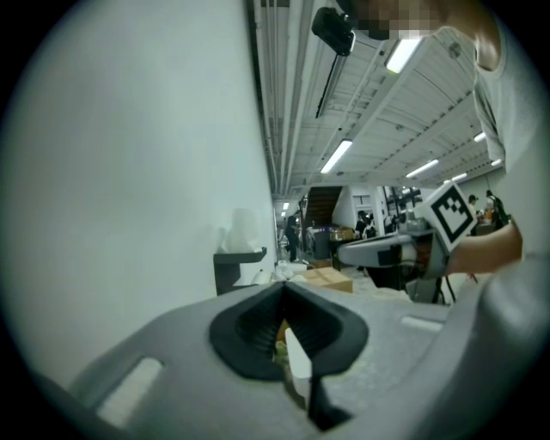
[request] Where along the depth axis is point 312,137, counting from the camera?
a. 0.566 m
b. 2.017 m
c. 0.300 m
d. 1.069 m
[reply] b. 2.017 m
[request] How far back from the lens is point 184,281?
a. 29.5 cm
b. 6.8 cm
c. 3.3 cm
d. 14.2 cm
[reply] d. 14.2 cm
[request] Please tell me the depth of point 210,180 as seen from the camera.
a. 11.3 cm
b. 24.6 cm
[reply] b. 24.6 cm
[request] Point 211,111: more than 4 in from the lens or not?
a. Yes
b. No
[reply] a. Yes
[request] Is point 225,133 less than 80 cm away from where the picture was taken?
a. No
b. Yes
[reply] b. Yes
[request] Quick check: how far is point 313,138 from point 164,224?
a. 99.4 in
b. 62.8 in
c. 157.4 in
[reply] a. 99.4 in
